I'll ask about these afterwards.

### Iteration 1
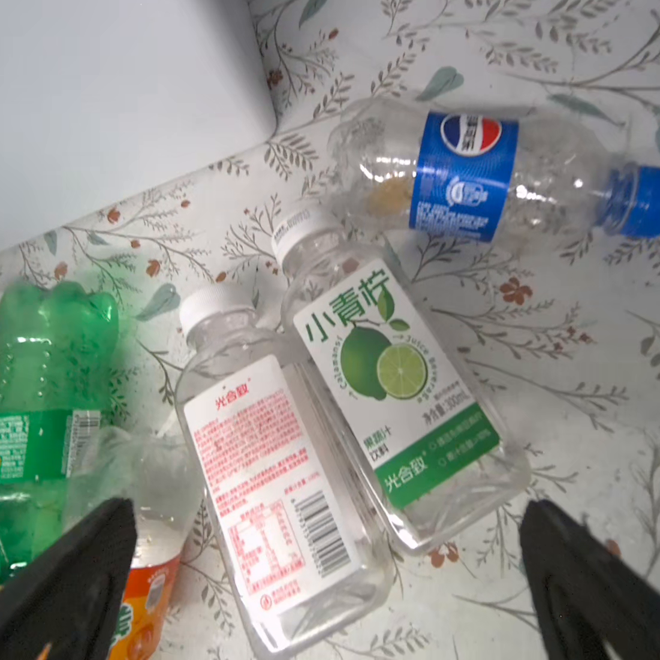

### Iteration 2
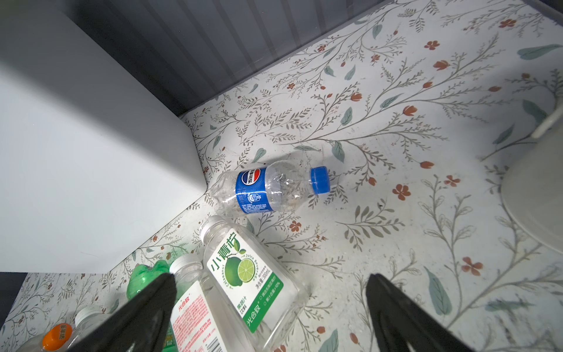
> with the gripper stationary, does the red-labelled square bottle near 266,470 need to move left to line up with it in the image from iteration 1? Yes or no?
No.
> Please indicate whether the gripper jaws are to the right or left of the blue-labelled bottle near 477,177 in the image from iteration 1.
Left.
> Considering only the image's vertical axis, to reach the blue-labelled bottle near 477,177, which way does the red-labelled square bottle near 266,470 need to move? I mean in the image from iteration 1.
Up.
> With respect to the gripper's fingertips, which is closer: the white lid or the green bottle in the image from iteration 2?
The green bottle.
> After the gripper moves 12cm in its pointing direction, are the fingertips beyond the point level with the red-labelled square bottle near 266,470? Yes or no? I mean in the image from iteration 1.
Yes.
